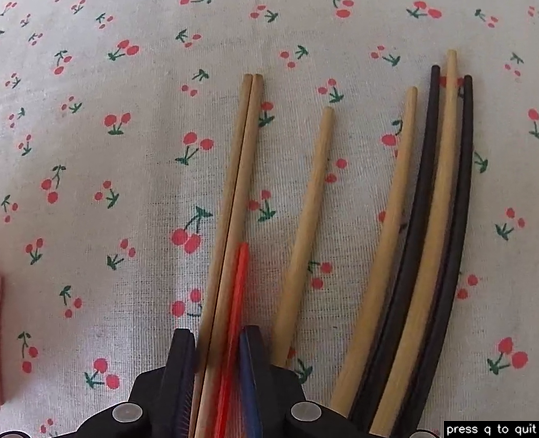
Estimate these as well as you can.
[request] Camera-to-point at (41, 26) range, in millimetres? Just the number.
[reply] 187
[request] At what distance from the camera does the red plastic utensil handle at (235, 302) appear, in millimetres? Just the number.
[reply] 125
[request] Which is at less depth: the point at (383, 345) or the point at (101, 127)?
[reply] point at (383, 345)
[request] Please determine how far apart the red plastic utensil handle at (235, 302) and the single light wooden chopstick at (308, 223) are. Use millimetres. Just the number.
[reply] 36
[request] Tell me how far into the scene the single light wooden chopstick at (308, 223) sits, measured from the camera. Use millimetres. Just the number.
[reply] 130
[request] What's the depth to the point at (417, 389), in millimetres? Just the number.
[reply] 108
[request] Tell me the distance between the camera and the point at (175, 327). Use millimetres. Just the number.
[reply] 129
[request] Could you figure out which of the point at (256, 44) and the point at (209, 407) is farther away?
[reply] point at (256, 44)
